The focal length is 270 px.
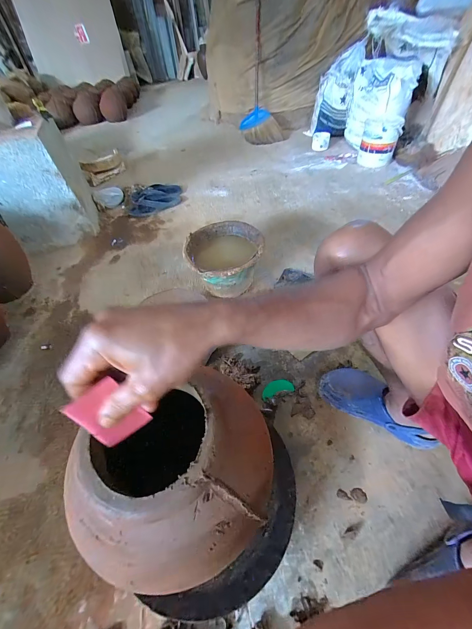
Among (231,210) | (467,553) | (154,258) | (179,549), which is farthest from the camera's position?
(231,210)

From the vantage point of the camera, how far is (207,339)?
0.739ft

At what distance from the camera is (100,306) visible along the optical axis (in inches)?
36.54

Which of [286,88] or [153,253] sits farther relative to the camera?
[286,88]

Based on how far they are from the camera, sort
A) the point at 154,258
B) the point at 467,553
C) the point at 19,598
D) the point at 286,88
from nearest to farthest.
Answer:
1. the point at 467,553
2. the point at 19,598
3. the point at 154,258
4. the point at 286,88

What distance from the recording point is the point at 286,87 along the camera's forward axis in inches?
63.90

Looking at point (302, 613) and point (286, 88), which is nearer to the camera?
point (302, 613)

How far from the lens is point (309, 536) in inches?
19.96

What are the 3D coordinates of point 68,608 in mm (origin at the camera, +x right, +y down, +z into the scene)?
(-292, 513, 467)

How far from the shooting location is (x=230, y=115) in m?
2.002

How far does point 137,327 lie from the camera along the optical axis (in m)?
0.212

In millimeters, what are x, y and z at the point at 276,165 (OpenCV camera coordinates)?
(222, -805, 1449)

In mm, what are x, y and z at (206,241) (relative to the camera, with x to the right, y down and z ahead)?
(-100, -242, 891)

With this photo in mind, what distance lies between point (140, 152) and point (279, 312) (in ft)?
7.802

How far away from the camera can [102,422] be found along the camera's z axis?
236 millimetres

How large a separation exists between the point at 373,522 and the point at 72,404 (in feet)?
1.932

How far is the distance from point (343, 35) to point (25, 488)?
2.295m

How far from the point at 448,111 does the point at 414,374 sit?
1.381 meters

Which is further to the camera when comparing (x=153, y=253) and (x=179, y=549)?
(x=153, y=253)

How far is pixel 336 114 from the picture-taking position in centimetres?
146.9

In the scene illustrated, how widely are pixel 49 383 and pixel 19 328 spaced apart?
0.305m

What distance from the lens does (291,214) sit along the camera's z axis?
3.796 ft

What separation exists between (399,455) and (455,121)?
1.442 metres
